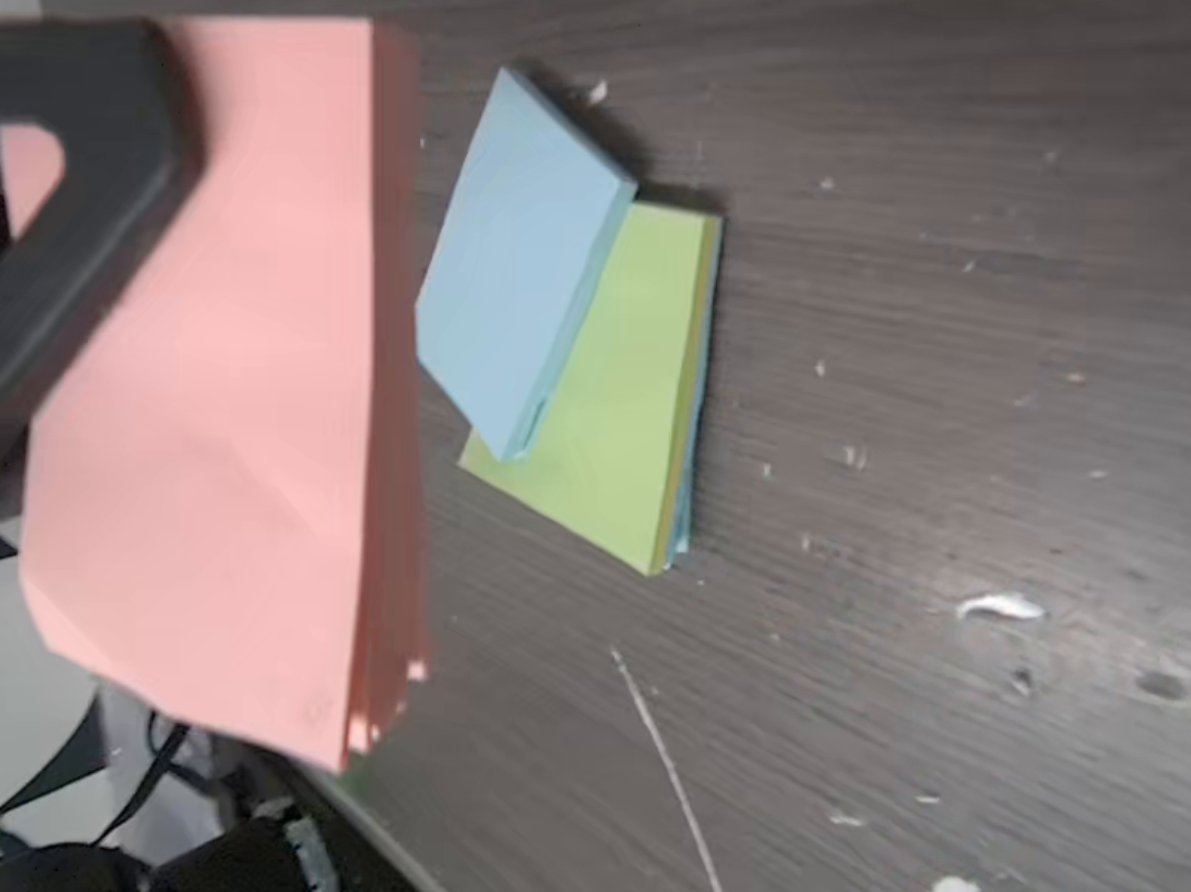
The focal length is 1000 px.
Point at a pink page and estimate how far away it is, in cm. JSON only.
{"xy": [219, 552], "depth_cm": 11.6}
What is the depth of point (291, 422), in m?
0.110
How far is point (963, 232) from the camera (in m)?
0.172
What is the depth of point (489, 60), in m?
0.256
